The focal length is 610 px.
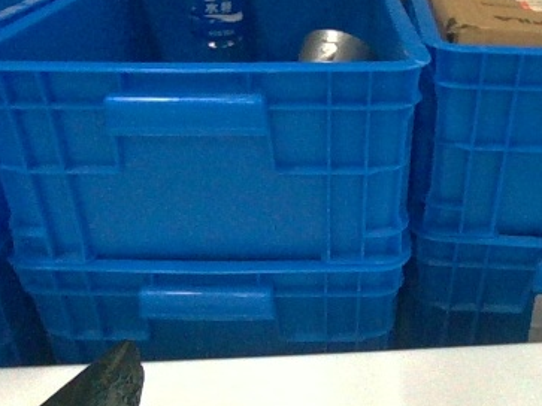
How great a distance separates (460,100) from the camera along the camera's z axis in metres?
0.425

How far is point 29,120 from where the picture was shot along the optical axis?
0.417m

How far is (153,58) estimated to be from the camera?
0.794m

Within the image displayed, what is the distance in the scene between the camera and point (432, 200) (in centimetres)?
47.0

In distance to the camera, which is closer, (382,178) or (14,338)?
(382,178)

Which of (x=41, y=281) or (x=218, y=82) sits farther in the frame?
(x=41, y=281)

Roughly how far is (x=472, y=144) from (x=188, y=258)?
0.230 m

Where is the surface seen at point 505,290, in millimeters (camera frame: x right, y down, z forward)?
(200, 75, 497)

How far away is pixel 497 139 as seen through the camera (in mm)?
434

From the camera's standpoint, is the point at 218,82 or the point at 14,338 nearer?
the point at 218,82

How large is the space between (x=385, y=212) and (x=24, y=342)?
322 mm

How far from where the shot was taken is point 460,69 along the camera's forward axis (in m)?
0.412

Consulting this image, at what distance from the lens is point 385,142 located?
0.406 metres

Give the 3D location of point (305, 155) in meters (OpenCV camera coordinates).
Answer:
(0.024, -0.032, 0.413)

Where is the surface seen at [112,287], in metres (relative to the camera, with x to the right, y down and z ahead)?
(-0.120, 0.066, 0.482)

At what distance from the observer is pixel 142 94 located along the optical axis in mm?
390

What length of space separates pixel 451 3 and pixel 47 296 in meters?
0.419

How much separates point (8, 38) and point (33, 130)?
0.086 m

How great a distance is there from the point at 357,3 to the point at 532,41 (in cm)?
35.5

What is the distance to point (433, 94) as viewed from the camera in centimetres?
43.7
